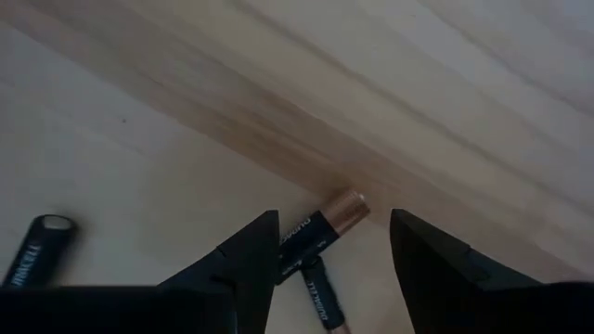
- the copper-tipped battery @ (x=330, y=222) z-depth: 11.9 cm
- pre-approach fingertip alignment for the copper-tipped battery @ (x=330, y=222): right by 0.2 cm, then down by 0.5 cm
